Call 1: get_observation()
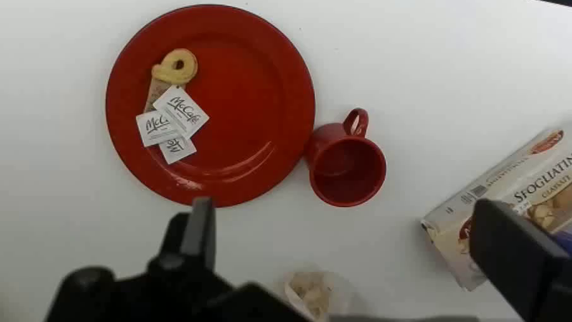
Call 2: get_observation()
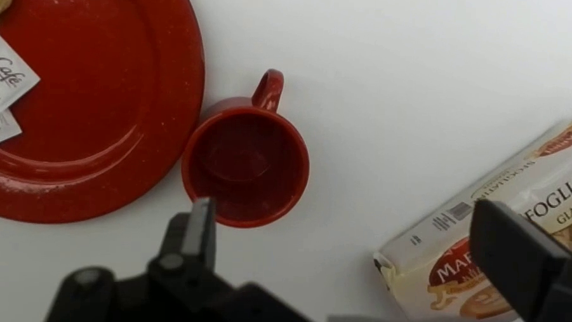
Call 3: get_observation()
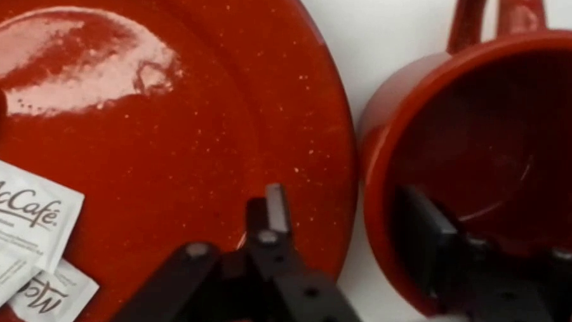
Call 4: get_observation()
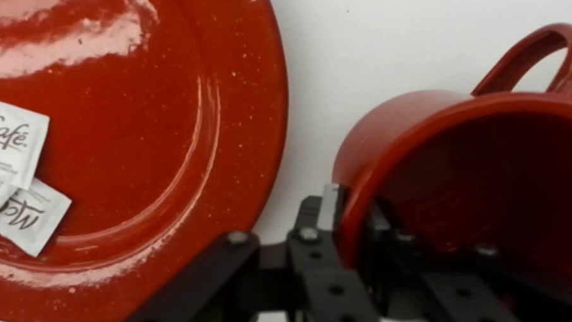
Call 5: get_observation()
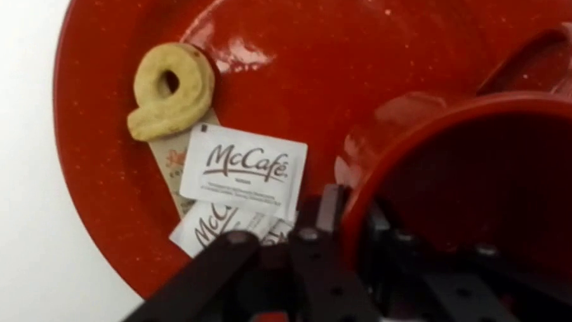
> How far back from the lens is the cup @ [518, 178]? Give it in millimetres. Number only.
204
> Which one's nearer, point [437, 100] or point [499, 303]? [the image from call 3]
point [499, 303]
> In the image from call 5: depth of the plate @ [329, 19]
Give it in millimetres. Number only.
242
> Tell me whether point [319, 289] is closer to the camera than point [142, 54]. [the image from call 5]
yes
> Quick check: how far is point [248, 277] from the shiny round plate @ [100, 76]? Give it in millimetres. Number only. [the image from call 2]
232
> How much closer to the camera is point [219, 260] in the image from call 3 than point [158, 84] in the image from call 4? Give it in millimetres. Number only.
124
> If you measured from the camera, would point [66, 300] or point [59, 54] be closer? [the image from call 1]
point [66, 300]
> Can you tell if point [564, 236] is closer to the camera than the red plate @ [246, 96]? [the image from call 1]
no
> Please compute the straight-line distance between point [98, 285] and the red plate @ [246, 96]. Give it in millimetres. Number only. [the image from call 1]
509
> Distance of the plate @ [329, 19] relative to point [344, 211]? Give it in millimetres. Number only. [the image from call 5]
131
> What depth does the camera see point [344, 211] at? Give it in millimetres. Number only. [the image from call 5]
145
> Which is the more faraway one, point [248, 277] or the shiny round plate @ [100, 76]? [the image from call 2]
point [248, 277]
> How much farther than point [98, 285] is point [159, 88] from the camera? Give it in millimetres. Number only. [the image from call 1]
474
